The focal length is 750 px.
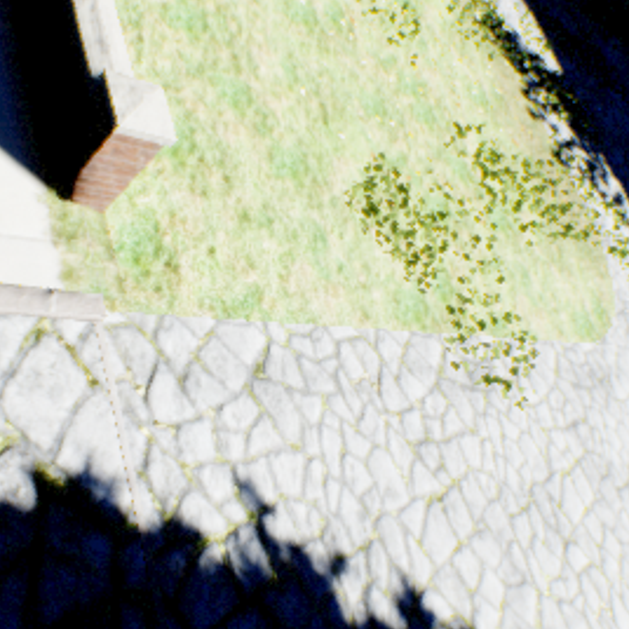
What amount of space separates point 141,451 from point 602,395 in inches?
285

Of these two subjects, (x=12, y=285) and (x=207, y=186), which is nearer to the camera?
(x=12, y=285)

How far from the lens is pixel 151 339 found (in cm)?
527

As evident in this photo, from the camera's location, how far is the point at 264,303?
6.29 metres

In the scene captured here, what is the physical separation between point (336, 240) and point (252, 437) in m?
2.67

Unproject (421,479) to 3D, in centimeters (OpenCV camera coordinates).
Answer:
(92, 147, 666)

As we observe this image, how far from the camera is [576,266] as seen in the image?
11680 millimetres

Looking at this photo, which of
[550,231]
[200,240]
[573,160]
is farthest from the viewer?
[573,160]

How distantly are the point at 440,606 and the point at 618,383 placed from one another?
18.9 feet

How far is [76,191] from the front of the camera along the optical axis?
5.11 m

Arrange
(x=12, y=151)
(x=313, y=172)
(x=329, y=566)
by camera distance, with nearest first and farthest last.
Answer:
(x=12, y=151), (x=329, y=566), (x=313, y=172)

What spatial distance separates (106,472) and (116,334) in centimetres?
100

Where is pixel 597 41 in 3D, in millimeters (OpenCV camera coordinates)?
(7304, -7110, 20322)

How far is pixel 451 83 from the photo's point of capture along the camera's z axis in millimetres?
11663

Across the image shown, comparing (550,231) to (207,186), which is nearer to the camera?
(207,186)

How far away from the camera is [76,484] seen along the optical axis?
4335 millimetres

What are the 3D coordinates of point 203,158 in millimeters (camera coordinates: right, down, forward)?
(-1008, -1373, 6628)

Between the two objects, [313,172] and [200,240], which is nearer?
[200,240]

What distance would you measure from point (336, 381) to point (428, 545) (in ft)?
5.12

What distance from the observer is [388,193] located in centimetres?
868

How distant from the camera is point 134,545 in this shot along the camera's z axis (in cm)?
443

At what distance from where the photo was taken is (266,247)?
6.67 metres

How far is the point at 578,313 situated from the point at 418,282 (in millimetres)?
3758
